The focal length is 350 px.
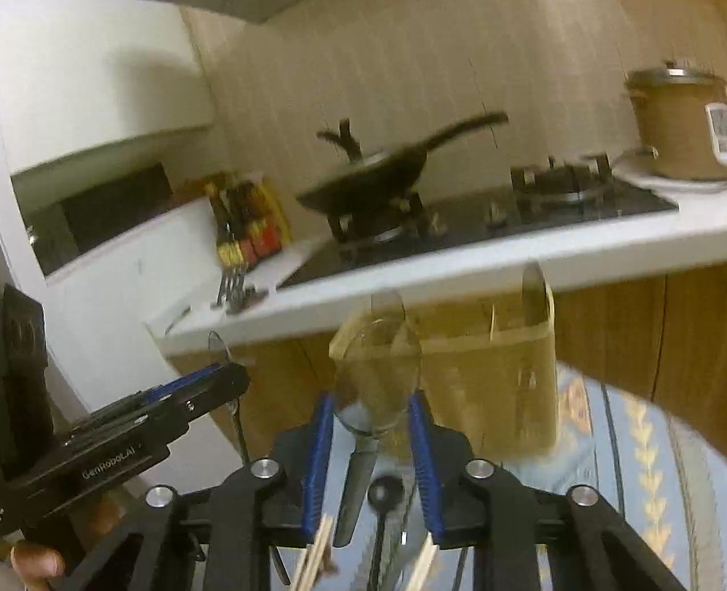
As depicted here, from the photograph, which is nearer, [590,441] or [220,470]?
[590,441]

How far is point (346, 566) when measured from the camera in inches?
9.53

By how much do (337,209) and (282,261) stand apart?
27.2cm

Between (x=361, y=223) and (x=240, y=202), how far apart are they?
42.8 cm

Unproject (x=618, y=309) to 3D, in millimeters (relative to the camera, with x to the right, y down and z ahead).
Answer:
(358, 13, 399)

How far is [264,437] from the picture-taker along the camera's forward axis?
786mm

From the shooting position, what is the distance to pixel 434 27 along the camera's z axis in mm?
751

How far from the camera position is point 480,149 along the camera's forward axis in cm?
88.2

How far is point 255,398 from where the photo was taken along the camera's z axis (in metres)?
0.713

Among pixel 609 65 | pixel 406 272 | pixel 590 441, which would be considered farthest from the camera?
pixel 609 65

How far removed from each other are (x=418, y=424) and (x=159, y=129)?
3.574 feet

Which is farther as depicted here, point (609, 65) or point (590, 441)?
point (609, 65)

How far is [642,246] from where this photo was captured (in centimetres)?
33.8

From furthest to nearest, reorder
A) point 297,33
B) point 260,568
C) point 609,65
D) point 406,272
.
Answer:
point 297,33, point 609,65, point 406,272, point 260,568

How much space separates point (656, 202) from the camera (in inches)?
16.12

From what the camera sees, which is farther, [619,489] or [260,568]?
[619,489]

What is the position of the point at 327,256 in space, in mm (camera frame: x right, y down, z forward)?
(-76, -82, 740)

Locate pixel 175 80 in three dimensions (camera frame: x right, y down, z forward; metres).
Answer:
(-0.613, -0.715, 0.869)

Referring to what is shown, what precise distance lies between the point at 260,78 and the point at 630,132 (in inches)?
44.57

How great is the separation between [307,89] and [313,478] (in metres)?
1.109

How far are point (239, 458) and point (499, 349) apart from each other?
904mm

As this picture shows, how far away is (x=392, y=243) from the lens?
652 mm

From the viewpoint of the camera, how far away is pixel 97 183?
882mm
